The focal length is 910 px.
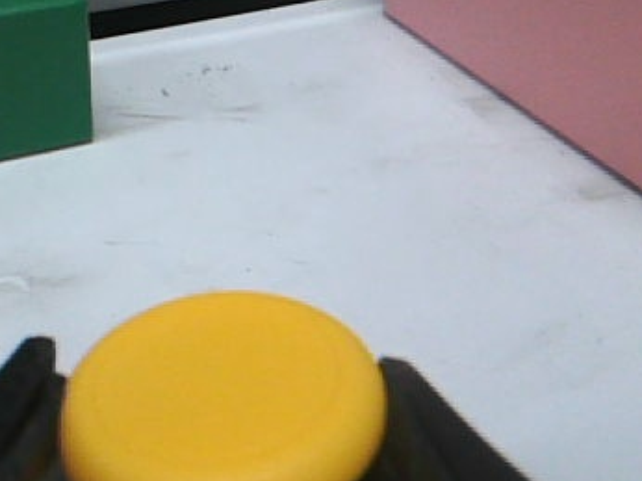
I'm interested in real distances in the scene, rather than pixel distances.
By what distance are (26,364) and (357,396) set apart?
3.9 cm

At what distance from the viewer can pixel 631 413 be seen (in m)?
0.222

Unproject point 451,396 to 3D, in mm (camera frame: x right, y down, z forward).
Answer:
(30, 36, 219)

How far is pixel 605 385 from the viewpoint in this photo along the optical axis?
22.8 cm

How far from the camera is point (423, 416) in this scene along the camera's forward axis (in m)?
0.103

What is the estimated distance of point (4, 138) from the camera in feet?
0.874

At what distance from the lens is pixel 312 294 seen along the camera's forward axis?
240mm

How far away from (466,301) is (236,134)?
3.86 inches

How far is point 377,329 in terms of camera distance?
23.4cm

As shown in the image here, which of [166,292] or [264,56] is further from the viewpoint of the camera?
[264,56]

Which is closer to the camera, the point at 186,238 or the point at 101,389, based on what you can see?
the point at 101,389

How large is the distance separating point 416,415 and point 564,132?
21.8cm

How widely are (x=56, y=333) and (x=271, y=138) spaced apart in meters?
0.109

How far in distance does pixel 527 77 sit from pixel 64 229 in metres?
0.161

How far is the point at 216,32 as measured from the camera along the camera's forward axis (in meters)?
0.352

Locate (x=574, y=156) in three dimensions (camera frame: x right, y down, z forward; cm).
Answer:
(8.0, -2.7, 30.2)

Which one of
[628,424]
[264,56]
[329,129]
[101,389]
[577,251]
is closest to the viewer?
[101,389]

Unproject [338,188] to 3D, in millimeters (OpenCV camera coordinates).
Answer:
(5, -16, 280)

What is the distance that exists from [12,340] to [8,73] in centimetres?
8.5

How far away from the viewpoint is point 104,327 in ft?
0.727

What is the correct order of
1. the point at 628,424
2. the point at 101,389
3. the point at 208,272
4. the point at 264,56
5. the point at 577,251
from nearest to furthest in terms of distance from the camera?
the point at 101,389 → the point at 628,424 → the point at 208,272 → the point at 577,251 → the point at 264,56

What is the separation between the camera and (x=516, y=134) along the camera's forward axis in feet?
1.020
